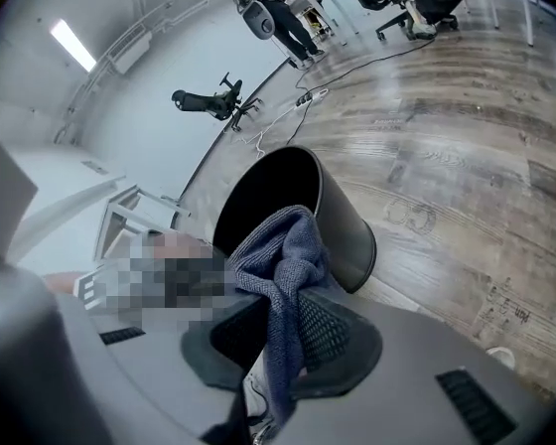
Prompt: Where along the depth axis is the spot at pixel (357, 181), counting from the camera, in meters? No need to be exact.
Response: 0.38

Prompt: If you measured straight from the spot at pixel (172, 107) to the spot at pixel (357, 181) with a ruler, what would you get, in meters? No need to be exact.
Response: 3.80

Prompt: What is the depth value of the spot at pixel (248, 130), in meters? No need to be exact.
Response: 1.51

Prompt: Tell me the distance between the camera and the spot at pixel (402, 121). Use meters. No need to be exact.
Response: 0.33

Prompt: Which is closest to the camera between the spot at pixel (283, 137) and the spot at pixel (417, 170)?
Response: spot at pixel (417, 170)

